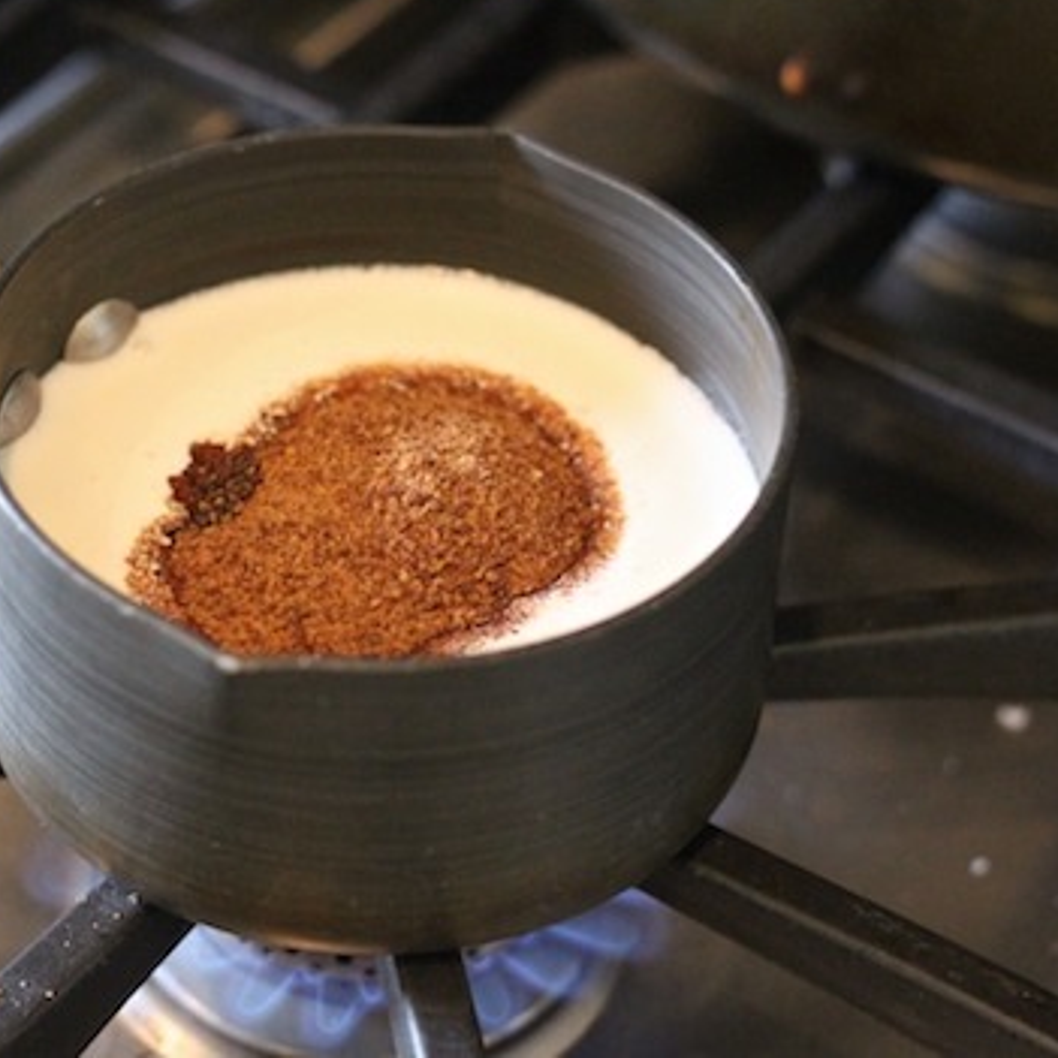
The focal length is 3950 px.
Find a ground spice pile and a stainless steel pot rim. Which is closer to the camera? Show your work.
Ground spice pile: pixel (378, 516), depth ≈ 57.1 cm
Stainless steel pot rim: pixel (414, 664), depth ≈ 50.6 cm
Comparison: 50.6 < 57.1
Answer: stainless steel pot rim
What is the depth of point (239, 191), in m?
0.602
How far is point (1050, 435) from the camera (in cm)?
65.9
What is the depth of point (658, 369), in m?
0.605
